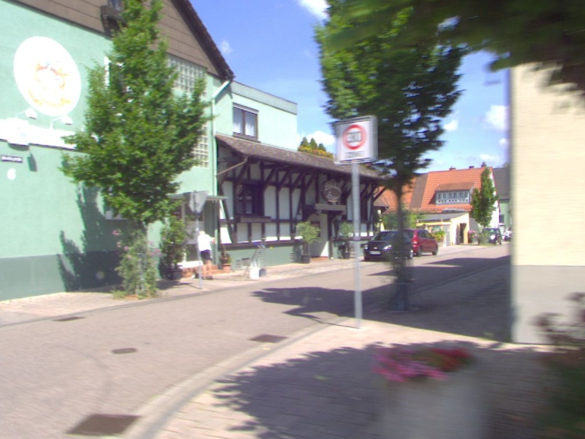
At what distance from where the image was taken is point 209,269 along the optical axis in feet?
58.5

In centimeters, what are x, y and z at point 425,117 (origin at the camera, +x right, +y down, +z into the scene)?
(255, -188, 1071)

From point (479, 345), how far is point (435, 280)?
34.4ft

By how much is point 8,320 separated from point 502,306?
9.67 m

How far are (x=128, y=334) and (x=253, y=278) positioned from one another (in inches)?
396

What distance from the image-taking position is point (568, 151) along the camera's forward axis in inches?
253

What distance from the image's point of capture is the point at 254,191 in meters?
27.6

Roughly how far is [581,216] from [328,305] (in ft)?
20.2

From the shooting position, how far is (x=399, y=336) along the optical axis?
786cm

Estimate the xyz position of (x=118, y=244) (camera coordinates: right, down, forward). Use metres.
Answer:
(-5.35, 0.74, 16.49)

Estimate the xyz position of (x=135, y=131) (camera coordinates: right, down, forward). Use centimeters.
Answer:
(-388, -208, 1332)

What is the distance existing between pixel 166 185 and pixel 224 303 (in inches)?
138

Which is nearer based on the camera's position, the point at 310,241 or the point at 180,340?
the point at 180,340

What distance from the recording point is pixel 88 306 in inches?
488

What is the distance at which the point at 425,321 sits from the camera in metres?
9.11

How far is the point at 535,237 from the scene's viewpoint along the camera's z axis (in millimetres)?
6584

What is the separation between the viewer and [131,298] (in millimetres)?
13490

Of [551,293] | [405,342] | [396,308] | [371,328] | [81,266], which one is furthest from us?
[81,266]

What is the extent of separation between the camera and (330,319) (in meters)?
10.1

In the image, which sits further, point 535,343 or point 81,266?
point 81,266

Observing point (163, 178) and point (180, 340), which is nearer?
point (180, 340)

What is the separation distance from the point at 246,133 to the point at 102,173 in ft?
35.4

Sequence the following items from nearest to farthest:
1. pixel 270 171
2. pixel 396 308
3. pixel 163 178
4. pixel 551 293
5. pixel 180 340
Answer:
pixel 551 293, pixel 180 340, pixel 396 308, pixel 163 178, pixel 270 171
